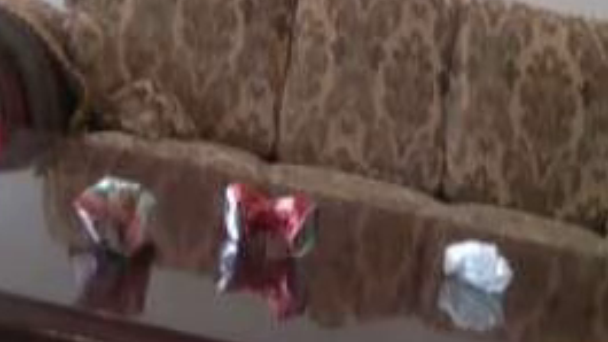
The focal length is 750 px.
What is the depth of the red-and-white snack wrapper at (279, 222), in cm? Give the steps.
True span ~ 10.6 cm
Opposite edges: (225, 222), (315, 222)
Apparent span = 315 - 225 = 90 px
Distance from the camera = focal length * true span / apparent span = 750 * 10.6 / 90 = 88.3 cm
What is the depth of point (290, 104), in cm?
236.5
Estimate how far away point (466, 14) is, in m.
2.410
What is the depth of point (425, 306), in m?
0.790
